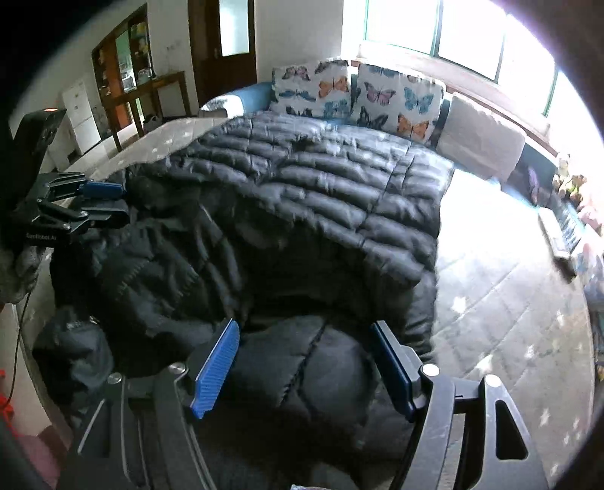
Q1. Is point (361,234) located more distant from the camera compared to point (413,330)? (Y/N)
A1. Y

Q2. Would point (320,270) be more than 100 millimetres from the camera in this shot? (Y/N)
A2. Y

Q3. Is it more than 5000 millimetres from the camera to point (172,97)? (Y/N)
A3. N

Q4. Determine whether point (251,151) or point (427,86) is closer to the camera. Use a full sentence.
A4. Between point (251,151) and point (427,86), the one more in the foreground is point (251,151).

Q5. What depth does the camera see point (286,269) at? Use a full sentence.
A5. In camera coordinates, point (286,269) has a depth of 174 millimetres.

